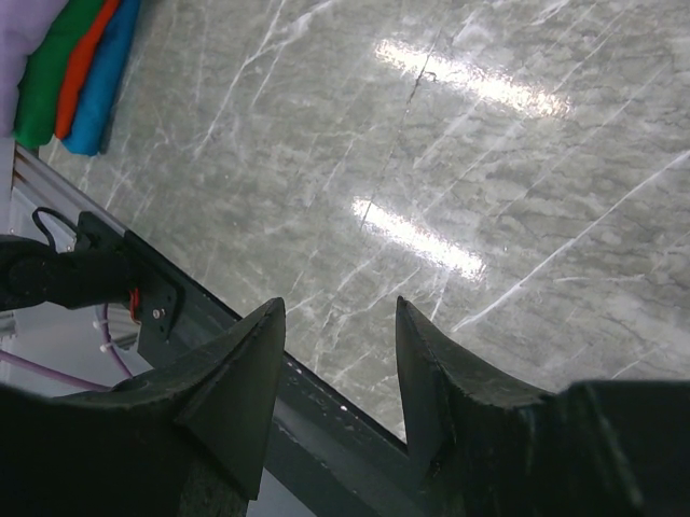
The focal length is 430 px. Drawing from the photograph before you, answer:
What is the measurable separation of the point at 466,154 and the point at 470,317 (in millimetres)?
110

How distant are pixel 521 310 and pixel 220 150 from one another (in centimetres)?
29.5

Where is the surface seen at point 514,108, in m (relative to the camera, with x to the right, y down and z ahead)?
(0.099, -0.091, 0.260)

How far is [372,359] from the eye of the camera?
0.34 metres

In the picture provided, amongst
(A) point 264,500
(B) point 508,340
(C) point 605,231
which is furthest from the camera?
(A) point 264,500

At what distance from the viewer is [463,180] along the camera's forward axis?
282mm

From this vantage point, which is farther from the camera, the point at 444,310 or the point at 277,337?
the point at 444,310

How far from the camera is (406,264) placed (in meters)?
0.31

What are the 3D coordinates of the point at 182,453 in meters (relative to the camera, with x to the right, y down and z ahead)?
(-0.026, 0.030, 0.064)

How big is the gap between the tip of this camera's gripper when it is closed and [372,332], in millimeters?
191

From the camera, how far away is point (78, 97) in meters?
0.46

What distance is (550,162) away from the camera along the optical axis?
0.25m

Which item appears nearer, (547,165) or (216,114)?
(547,165)

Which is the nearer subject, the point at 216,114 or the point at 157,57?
the point at 216,114

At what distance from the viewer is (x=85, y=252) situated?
1.475ft

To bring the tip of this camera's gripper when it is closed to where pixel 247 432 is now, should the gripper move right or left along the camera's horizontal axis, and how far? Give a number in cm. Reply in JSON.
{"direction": "left", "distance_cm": 2.0}

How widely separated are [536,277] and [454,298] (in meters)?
0.06

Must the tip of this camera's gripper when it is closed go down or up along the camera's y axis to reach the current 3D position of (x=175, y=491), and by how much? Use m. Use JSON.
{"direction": "down", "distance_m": 0.019}

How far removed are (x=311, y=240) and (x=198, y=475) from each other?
0.947 feet

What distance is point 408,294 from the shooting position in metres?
0.31

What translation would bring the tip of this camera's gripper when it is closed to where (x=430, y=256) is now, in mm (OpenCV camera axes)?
(60, -18, 152)

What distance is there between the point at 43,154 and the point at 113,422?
26.65 inches

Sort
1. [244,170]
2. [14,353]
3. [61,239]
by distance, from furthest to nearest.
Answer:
1. [14,353]
2. [61,239]
3. [244,170]

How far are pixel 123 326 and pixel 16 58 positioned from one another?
0.30m

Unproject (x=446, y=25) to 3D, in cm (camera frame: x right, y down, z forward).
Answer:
(6.1, -15.1, 27.4)

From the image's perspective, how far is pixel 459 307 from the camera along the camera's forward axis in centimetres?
29.4

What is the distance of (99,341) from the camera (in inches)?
21.61
